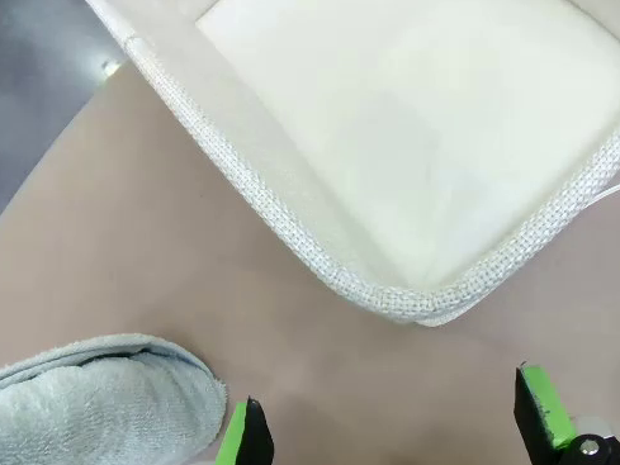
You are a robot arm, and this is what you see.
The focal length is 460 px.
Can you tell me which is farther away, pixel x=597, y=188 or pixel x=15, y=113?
pixel x=15, y=113
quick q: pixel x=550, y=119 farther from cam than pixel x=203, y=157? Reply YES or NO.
NO.
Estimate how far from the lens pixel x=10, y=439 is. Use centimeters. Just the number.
12.9
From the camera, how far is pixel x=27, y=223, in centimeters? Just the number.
33.8
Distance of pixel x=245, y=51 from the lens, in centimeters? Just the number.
28.9
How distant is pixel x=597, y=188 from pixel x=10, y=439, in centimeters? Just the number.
20.1
